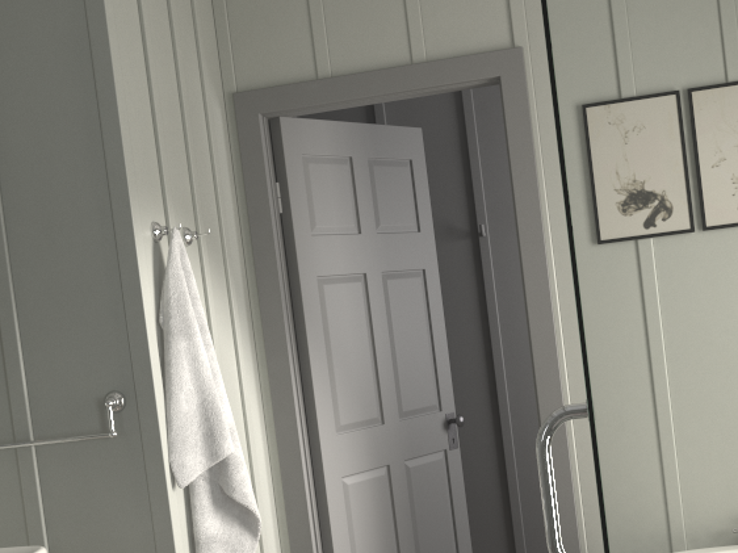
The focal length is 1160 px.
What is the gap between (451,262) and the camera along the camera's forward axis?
17.3 ft

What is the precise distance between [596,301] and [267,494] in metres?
3.07

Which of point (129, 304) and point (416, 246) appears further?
point (416, 246)

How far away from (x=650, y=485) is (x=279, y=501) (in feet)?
10.3

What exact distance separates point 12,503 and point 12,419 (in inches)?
9.1

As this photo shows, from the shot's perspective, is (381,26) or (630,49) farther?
(381,26)

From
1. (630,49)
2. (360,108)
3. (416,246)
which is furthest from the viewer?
(360,108)

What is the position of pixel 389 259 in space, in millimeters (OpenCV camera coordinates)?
(79, -63, 4483)

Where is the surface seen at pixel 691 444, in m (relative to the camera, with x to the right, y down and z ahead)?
(0.29, 0.15, 1.02)

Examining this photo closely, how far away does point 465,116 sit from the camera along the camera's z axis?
526cm

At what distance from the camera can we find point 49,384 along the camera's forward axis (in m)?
3.13

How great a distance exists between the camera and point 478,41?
3958mm

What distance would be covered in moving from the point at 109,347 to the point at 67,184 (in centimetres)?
45

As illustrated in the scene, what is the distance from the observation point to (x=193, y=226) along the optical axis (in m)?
3.60

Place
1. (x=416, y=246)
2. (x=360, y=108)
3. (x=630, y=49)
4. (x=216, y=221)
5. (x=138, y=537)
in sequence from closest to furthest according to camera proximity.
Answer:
1. (x=630, y=49)
2. (x=138, y=537)
3. (x=216, y=221)
4. (x=416, y=246)
5. (x=360, y=108)

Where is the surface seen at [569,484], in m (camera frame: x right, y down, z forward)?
(0.67, 0.70, 3.85)

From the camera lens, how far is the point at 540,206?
389cm

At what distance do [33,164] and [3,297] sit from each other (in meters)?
0.36

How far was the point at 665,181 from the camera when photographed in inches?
40.7

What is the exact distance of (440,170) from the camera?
5.29m

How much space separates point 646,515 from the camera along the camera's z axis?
3.38 feet

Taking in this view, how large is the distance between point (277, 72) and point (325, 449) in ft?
4.34
